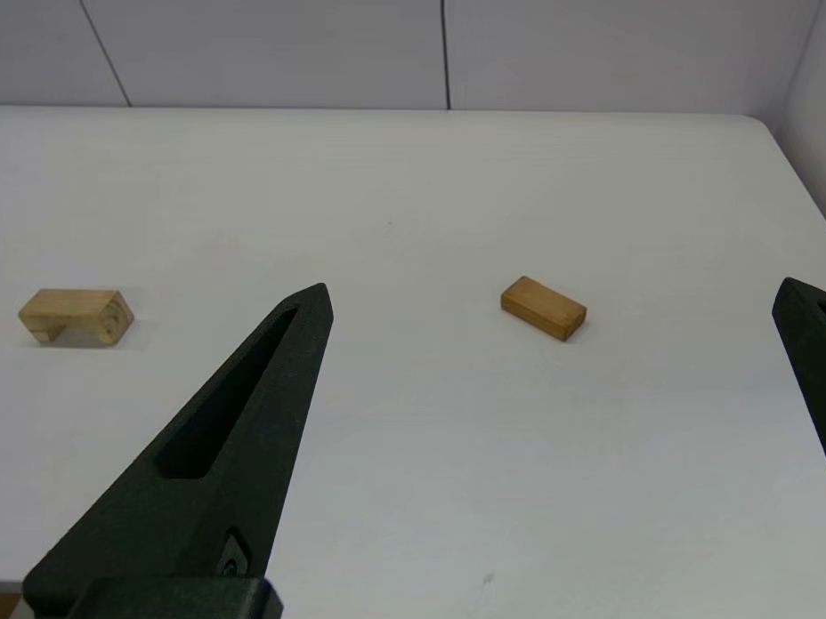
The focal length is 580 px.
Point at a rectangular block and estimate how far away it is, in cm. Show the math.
Pixel: (534, 303)
Endpoints: (506, 289), (578, 326)
Size in pixels = sqrt((578 - 506)^2 + (326 - 289)^2) = 81 px
True size: about 6.3 cm
Depth = focal length * true size / size in pixels = 580 * 6.3 / 81 = 45.1 cm
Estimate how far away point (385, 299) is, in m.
0.460
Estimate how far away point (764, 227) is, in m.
0.535
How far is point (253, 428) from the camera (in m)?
0.086
